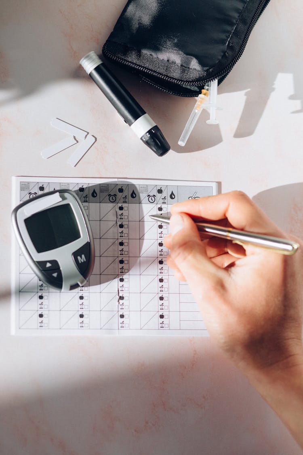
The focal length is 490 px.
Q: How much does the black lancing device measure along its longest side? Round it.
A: 12 cm.
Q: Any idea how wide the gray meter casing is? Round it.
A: 6 cm.
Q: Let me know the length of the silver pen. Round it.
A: 12 cm.
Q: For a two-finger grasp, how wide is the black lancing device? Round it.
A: 2 cm.
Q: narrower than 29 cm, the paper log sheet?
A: Yes.
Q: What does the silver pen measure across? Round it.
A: 1 cm.
